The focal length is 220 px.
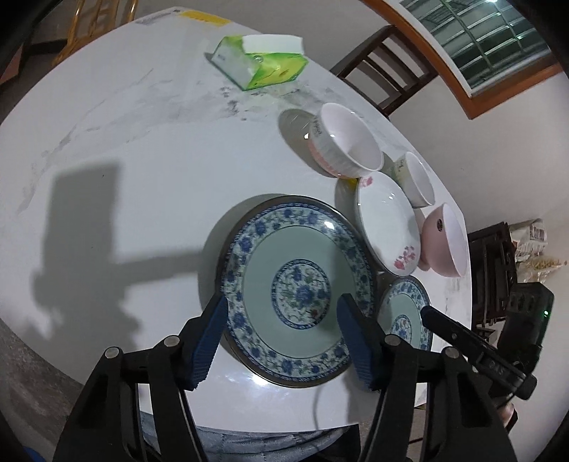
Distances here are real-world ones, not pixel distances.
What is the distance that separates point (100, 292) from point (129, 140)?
0.156 meters

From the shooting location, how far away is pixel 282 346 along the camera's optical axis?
0.195 meters

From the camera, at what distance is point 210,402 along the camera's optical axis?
0.498 feet

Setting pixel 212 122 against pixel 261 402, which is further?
pixel 212 122

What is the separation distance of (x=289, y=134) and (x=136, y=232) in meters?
0.235

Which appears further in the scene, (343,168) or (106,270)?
(343,168)

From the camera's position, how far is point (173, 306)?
16.4cm

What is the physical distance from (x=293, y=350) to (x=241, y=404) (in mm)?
78

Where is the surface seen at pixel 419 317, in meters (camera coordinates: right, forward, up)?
(0.246, 0.323, -0.137)

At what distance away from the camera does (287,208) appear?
0.743 feet

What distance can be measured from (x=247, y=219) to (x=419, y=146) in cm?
140.4

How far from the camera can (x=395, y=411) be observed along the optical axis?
0.042 m

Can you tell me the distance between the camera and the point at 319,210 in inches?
9.69

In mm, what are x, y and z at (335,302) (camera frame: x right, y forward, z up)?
(60, 242, -70)

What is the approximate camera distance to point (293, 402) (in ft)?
0.619

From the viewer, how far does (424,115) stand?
2.940 ft

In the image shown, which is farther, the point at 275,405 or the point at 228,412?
the point at 275,405
